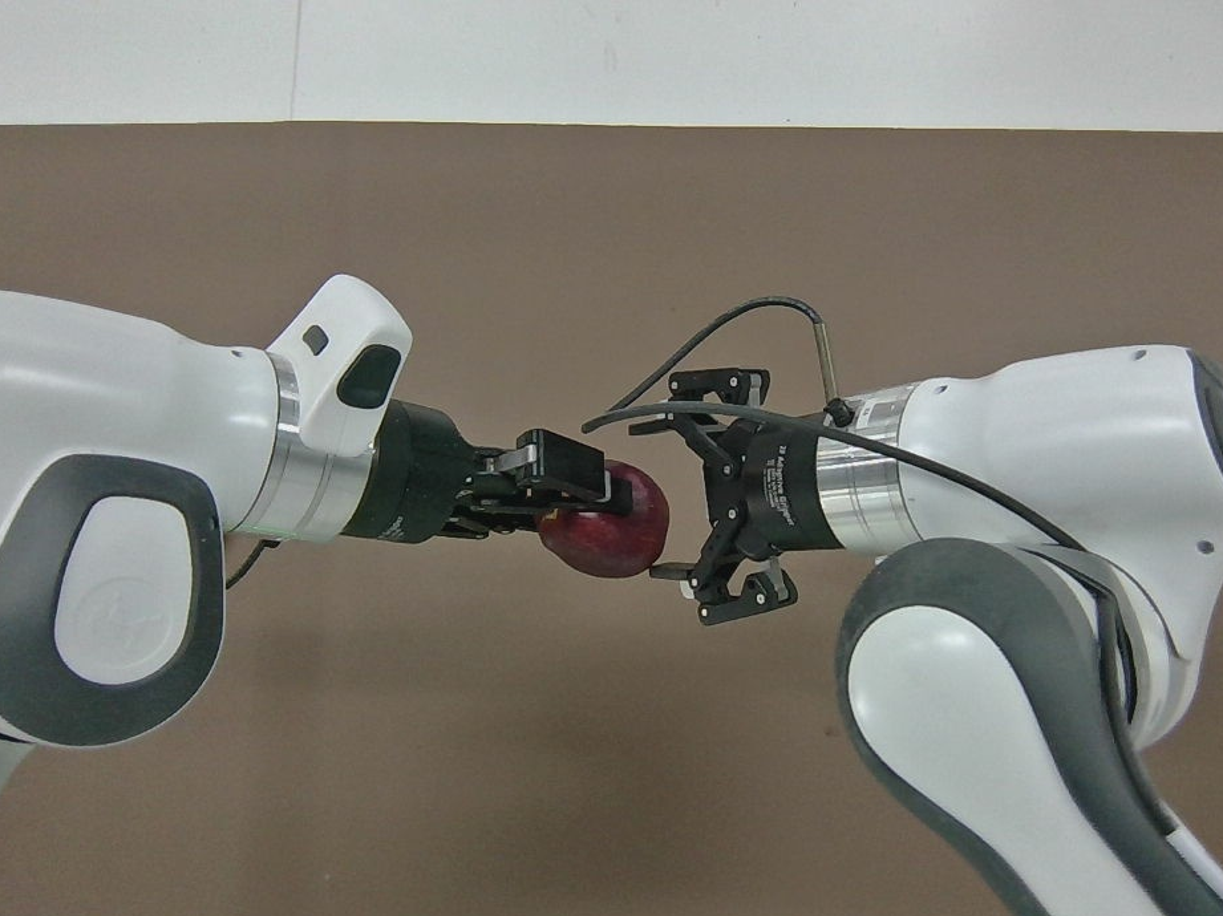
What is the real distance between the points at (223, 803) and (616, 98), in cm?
77.7
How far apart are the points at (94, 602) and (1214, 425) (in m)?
0.422
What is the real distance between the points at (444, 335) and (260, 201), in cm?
23.8
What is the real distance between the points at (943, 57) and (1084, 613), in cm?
80.8
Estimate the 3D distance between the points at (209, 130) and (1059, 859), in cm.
99.6
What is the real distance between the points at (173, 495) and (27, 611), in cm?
6.4
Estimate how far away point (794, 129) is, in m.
0.933
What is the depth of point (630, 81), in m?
0.939
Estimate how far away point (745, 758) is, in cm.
84.9
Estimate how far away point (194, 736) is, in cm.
82.8
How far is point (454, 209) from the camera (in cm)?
92.3
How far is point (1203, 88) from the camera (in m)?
0.943
